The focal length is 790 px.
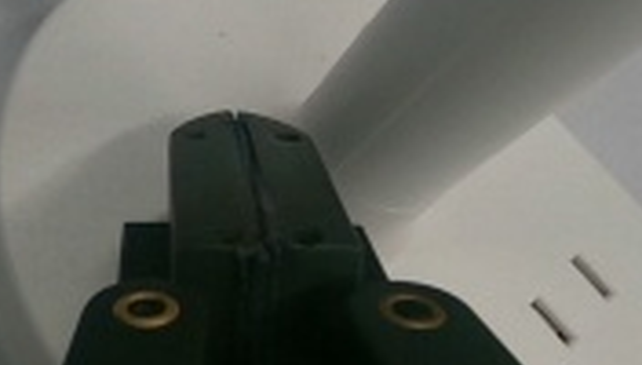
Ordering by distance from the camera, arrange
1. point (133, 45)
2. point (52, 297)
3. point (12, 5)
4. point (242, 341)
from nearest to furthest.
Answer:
1. point (242, 341)
2. point (52, 297)
3. point (133, 45)
4. point (12, 5)

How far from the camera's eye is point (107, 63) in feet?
0.379

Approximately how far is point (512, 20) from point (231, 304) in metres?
0.038

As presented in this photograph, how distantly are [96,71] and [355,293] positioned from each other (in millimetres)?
59

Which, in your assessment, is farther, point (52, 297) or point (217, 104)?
point (217, 104)

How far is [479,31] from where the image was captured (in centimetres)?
8.2

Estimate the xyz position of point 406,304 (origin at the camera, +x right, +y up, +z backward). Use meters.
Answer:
(0.007, -0.011, -0.077)

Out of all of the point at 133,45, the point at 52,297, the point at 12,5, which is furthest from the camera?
the point at 12,5

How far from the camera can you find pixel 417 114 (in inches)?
3.44

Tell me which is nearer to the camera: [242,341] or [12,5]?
[242,341]

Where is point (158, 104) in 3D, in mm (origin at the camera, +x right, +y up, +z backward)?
(-24, 12, -117)

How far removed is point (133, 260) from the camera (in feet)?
0.287

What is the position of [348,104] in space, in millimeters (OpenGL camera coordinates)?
(3, 8, -87)

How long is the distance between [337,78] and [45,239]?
0.145 ft

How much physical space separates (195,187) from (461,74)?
0.030 metres

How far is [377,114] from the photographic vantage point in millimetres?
84

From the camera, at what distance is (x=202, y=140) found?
9.4 centimetres

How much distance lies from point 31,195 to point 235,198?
1.41 inches

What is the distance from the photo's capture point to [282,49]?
0.132m

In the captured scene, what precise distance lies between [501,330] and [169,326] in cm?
7.1

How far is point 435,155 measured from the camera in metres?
0.088

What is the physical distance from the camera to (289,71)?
131mm

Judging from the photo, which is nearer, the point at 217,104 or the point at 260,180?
the point at 260,180
